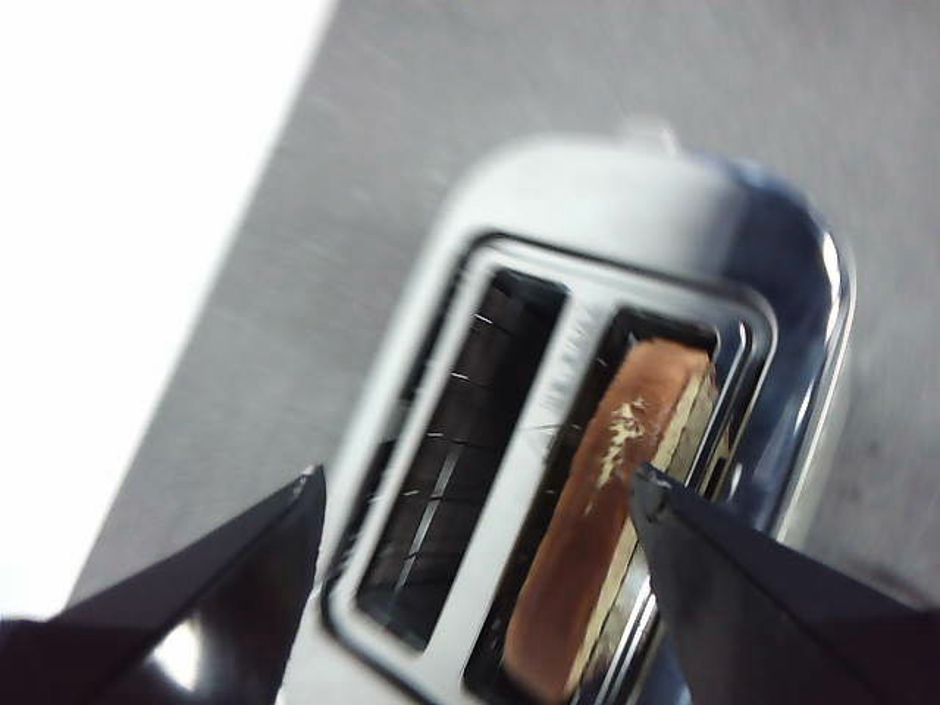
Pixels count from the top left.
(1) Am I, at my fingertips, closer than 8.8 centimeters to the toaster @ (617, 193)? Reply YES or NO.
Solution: NO
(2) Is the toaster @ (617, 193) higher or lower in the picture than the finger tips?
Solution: In the picture, the toaster @ (617, 193) appears higher than the finger tips.
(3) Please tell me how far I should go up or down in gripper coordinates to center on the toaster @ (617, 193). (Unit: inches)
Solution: Go 1.6 inches up.
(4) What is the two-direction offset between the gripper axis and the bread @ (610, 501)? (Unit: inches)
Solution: It's 1.3 inches right and 0.9 inches down in the gripper's frame.
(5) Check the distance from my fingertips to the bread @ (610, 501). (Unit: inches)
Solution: It's 2.0 inches.
